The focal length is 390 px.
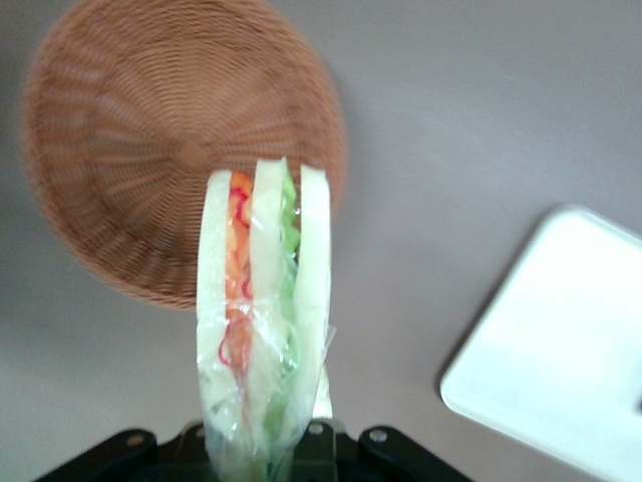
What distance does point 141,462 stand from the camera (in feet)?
0.332

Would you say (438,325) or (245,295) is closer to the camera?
(245,295)

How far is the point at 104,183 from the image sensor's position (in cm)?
39.8

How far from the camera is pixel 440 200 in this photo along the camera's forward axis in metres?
0.406

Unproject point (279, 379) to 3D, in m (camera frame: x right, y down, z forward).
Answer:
(-0.013, 0.039, 0.114)

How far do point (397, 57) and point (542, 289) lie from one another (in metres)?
0.289

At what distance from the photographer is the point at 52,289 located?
17.54 inches

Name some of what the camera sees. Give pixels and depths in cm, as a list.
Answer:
- round reddish-brown wicker basket (130, 150): 38.9 cm
- sandwich (264, 321): 11.9 cm
- cream-beige tray (562, 341): 44.0 cm

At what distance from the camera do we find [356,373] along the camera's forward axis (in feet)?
1.512

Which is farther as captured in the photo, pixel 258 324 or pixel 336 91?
pixel 336 91

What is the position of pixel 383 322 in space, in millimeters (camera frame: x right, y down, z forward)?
(68, 88, 444)

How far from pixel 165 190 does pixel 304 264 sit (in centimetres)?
31.4

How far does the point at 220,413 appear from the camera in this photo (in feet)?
0.356

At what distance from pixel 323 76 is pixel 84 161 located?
25.3 centimetres

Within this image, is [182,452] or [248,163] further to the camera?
[248,163]

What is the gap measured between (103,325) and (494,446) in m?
0.496

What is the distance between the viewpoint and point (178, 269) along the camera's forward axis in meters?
0.407

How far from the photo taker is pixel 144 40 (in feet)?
1.173
